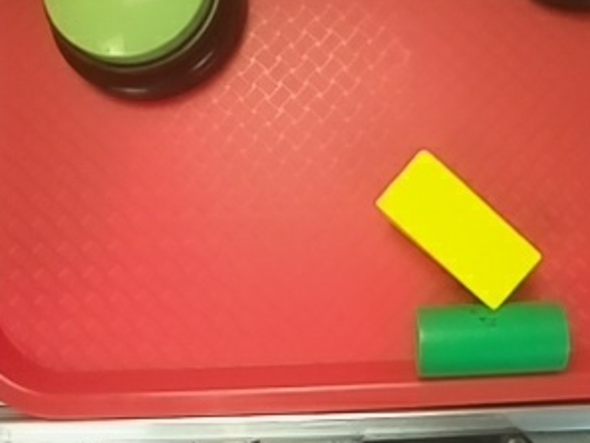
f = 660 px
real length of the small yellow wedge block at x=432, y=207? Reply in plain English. Judging from the image, the small yellow wedge block at x=432, y=207 is about 64 mm long.
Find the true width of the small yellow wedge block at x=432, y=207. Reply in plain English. The small yellow wedge block at x=432, y=207 has a width of 30 mm.
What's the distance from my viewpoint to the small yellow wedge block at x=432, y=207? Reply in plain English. The range from the camera to the small yellow wedge block at x=432, y=207 is 262 mm.
